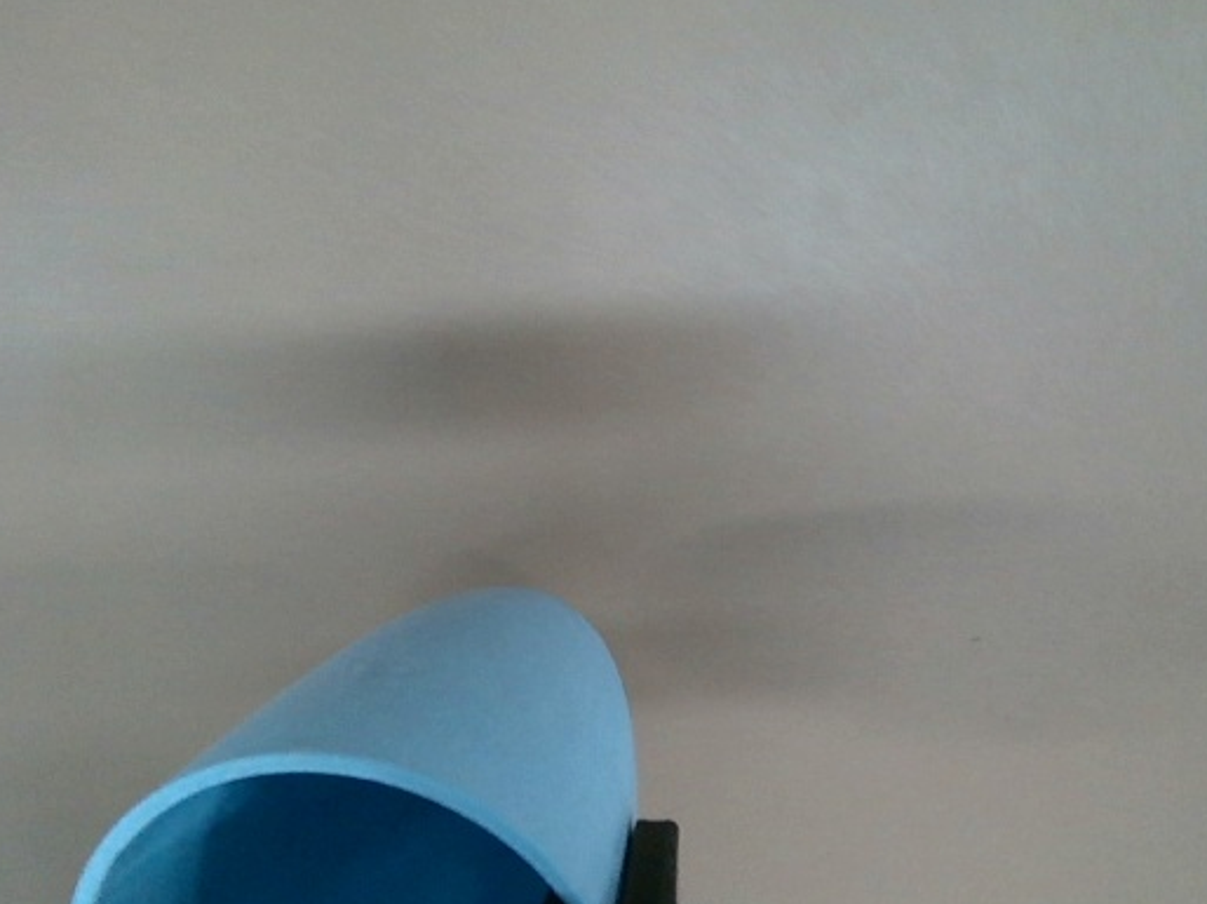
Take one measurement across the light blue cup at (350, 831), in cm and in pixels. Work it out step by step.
Physical size: about 7.1 cm
Edge pixels: (120, 819), (624, 846)
Apparent size = sqrt((624 - 120)^2 + (846 - 819)^2) = 505 px
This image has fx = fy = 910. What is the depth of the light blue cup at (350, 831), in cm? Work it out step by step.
Distance = focal length * physical size / apparent size = 910 * 7.1 / 505 = 12.8 cm
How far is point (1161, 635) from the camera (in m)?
0.289
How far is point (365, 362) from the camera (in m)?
0.267
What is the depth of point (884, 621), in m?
0.289
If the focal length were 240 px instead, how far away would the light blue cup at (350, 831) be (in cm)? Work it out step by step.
Distance = focal length * physical size / apparent size = 240 * 7.1 / 505 = 3.4 cm
